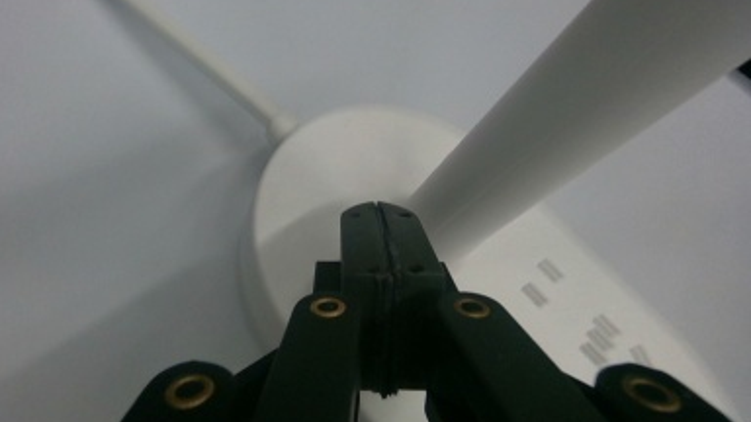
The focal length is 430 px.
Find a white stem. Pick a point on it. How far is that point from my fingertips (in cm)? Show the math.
Where the fingertips would meet: pixel (374, 237), depth ~ 11.2 cm
White stem: pixel (658, 38), depth ~ 5.9 cm
Forward = object depth - fingertip depth = 5.9 - 11.2 = -5.3 cm
Right of the fingertips ~ 3.4 cm
Down from the fingertips ~ -3.1 cm
Straight-line distance = sqrt(forward**2 + right**2 + down**2) = sqrt((-5.3)**2 + 3.4**2 + (-3.1)**2) = 7.0 cm
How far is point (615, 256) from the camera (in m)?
0.202
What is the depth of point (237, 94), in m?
0.152
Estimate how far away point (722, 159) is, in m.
0.293
